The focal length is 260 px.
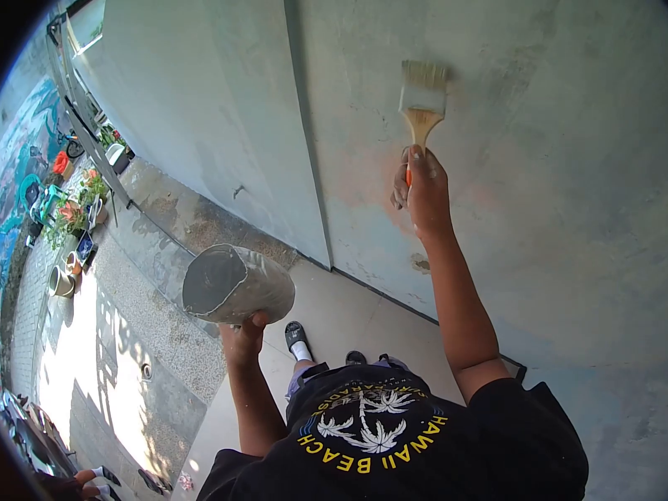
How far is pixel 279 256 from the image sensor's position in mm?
1639

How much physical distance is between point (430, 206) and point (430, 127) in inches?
4.43

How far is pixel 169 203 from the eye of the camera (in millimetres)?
1866

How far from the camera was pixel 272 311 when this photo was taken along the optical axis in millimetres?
275

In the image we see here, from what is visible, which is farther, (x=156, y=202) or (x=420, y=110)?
(x=156, y=202)

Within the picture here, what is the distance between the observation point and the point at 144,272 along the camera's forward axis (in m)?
1.628

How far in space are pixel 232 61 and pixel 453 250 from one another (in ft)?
2.075

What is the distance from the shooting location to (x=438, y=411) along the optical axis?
0.240 m

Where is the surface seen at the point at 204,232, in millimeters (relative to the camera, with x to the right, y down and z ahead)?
(-979, -139, 1766)

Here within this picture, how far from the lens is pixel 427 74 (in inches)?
10.88

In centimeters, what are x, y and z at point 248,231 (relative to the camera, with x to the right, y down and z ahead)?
(-60.0, -13.6, 173.9)

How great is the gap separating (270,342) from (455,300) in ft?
4.252

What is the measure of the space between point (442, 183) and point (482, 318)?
0.209 m

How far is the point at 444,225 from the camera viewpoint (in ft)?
1.012

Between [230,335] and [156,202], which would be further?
[156,202]

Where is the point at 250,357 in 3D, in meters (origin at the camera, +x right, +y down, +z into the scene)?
(-0.110, 0.136, 0.297)

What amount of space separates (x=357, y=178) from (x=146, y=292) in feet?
6.052

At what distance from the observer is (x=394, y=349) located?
1.382 m

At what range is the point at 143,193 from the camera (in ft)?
6.550

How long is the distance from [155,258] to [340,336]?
1.547m
